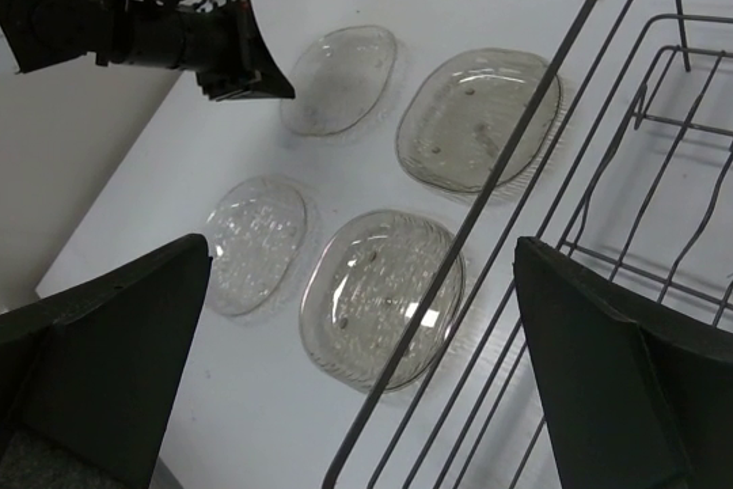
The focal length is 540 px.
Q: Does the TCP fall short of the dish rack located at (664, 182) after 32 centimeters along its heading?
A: No
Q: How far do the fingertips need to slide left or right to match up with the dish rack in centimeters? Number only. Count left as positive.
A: -20.5
